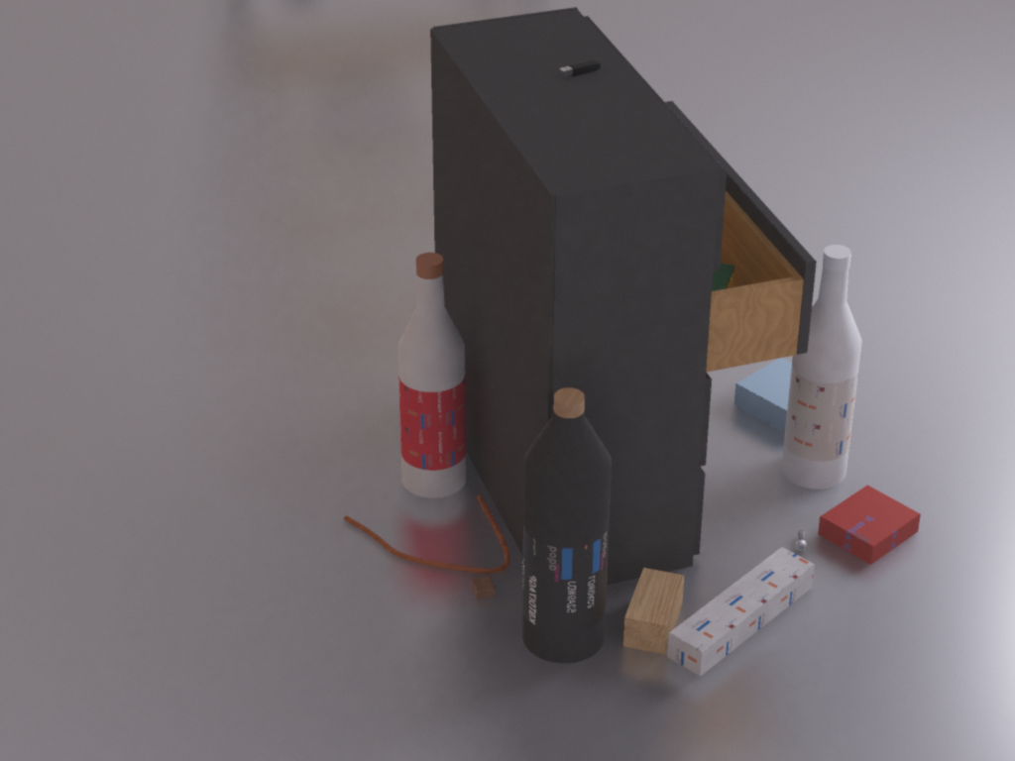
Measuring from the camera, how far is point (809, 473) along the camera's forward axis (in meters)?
2.401

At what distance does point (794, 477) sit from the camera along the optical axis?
241.6 centimetres

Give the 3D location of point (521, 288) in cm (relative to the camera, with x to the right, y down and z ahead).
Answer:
(1.5, -9.5, 212.1)

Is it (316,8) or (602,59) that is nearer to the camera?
(602,59)

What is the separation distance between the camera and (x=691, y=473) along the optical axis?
87.29 inches

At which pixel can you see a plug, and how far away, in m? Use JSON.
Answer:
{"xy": [581, 67], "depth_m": 2.179}

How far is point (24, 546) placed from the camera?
2319mm

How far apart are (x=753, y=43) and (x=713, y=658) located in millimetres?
1551

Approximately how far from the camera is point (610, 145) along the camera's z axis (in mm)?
2054

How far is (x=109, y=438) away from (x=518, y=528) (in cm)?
53.9

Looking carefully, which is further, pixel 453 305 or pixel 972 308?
pixel 972 308

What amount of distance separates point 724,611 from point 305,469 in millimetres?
557

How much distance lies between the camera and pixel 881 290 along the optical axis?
277.9 centimetres

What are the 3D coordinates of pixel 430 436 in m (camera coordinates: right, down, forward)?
(-0.088, 0.064, 2.346)

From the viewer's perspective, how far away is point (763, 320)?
2148 mm

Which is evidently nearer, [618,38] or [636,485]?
[636,485]

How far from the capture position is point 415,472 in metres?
2.381

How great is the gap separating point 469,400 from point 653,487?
11.81 inches
